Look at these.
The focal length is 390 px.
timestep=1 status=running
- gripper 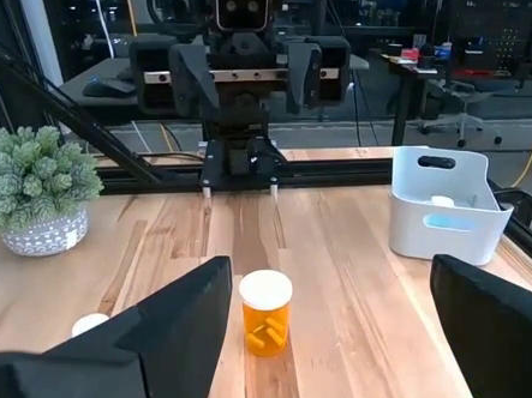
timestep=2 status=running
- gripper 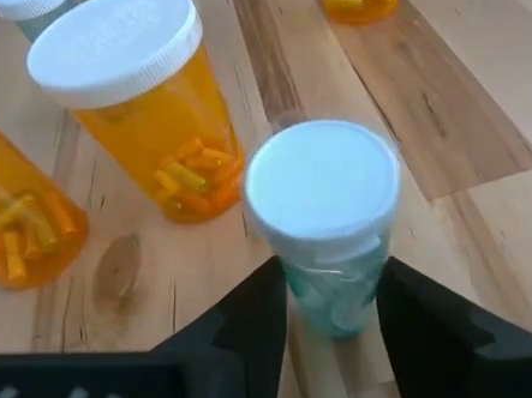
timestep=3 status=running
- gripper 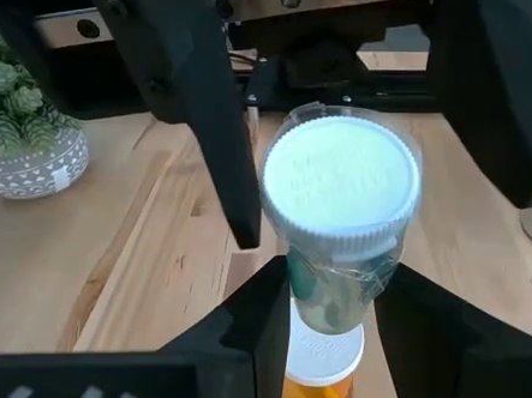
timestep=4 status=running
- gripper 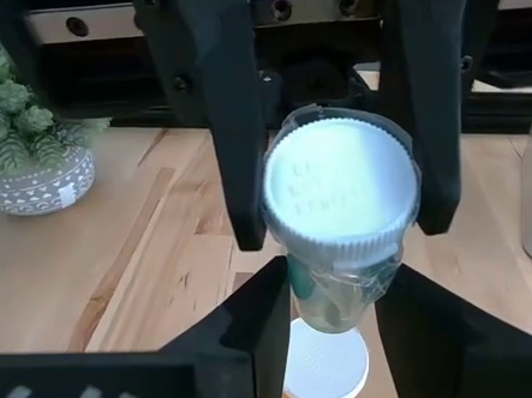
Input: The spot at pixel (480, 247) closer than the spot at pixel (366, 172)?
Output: no
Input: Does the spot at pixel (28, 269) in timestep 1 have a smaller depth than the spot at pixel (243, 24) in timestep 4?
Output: no
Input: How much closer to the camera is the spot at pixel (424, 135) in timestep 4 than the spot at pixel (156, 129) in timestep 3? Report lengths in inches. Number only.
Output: 14.5
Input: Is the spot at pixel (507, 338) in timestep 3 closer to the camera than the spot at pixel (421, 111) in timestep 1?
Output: yes
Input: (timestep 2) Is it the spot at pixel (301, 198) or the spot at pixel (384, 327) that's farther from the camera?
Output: spot at pixel (384, 327)
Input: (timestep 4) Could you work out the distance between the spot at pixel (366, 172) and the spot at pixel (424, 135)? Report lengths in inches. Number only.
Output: 0.6
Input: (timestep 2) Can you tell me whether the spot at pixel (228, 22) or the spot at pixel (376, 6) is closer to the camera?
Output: spot at pixel (376, 6)
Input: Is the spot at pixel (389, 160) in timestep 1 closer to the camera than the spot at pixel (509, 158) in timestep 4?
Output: no
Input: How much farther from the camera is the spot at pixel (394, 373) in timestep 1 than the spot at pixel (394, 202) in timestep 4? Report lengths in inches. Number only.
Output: 9.9
